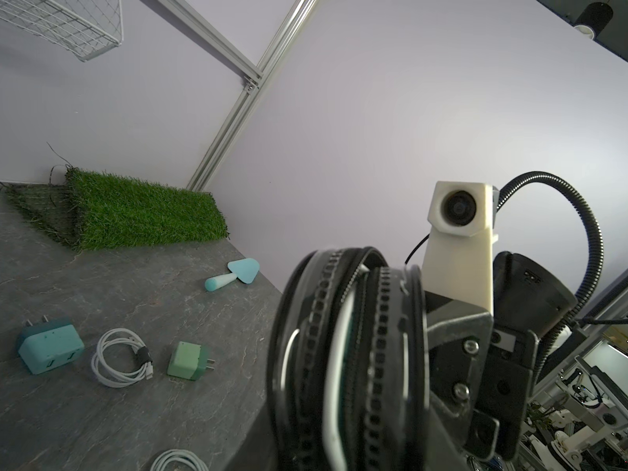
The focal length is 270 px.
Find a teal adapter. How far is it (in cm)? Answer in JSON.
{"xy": [48, 342], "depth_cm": 29.5}
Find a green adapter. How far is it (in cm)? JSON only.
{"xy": [190, 358], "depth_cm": 38.9}
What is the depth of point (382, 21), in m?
0.699
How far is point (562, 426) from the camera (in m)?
1.027
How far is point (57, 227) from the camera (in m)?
0.423
